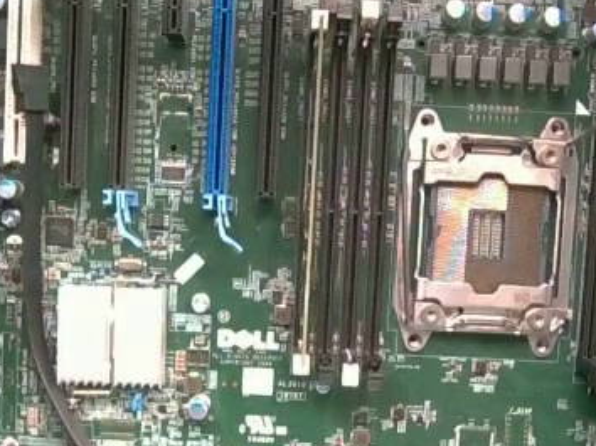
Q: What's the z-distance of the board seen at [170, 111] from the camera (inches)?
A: 11.3 inches.
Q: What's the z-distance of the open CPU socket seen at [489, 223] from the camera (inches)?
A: 11.4 inches.
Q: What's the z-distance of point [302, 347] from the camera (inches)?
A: 10.9 inches.
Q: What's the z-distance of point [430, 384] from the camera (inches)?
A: 11.4 inches.
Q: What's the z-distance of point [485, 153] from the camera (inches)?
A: 11.3 inches.
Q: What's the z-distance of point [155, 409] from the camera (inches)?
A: 11.2 inches.
